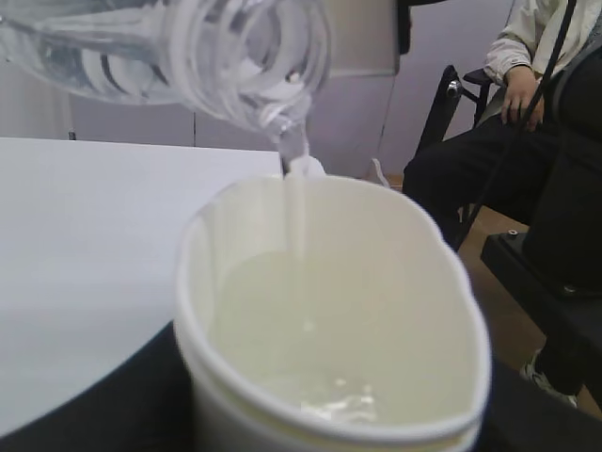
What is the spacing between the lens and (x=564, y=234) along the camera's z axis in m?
0.35

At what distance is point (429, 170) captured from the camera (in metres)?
1.07

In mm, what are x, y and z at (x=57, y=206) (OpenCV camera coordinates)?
(-201, -3, 386)

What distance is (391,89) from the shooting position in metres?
1.75

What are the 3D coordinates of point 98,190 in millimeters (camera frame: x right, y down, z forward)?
(-181, -18, 416)

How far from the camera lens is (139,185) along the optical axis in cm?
43.3

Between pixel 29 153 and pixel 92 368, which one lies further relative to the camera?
pixel 29 153

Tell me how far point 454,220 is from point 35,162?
904 mm

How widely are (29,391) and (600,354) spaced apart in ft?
1.09

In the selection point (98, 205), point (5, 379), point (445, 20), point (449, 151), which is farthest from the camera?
point (445, 20)

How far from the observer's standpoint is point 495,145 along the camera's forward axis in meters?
1.04

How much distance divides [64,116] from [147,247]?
1198 mm

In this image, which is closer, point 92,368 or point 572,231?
point 92,368

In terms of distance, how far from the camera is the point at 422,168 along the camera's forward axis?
3.535 ft

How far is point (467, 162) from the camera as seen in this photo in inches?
41.08

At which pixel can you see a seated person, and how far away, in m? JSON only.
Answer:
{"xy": [513, 103], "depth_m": 1.166}

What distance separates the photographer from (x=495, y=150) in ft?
3.42

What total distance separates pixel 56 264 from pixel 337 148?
1.55 m
